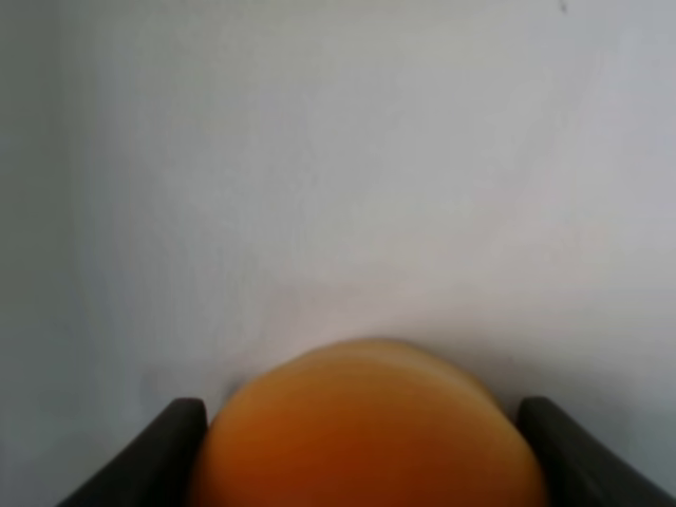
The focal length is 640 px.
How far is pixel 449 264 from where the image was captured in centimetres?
12.3

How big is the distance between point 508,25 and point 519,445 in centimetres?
7.0

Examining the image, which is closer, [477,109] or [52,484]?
[477,109]

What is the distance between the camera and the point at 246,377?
0.132m

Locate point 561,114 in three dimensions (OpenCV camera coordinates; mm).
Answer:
(39, -25, 116)

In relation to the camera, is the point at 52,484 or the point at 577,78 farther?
the point at 52,484

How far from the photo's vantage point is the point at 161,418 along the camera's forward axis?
0.108 meters

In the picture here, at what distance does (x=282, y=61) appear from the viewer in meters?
0.116

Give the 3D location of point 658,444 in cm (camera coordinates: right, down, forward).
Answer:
(6.4, 3.8, 13.1)

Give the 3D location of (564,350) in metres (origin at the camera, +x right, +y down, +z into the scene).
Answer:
(0.044, 0.019, 0.126)

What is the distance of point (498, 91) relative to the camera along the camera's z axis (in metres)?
0.115

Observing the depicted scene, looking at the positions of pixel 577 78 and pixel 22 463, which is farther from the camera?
pixel 22 463

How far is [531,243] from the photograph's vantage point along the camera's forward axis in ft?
0.398

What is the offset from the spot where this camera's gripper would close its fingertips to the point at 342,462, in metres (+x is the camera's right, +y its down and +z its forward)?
(-0.002, -0.002, -0.032)

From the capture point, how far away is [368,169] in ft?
0.393

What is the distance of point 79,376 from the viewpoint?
133mm

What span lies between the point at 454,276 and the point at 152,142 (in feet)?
0.205

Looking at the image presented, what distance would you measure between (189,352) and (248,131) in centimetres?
4.6

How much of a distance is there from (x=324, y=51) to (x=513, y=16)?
33 mm

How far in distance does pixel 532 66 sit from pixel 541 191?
0.022 m

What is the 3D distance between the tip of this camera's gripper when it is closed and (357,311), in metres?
0.020

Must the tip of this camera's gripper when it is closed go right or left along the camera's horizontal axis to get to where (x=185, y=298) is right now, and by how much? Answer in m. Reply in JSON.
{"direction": "left", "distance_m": 0.033}

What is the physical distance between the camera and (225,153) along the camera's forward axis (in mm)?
120
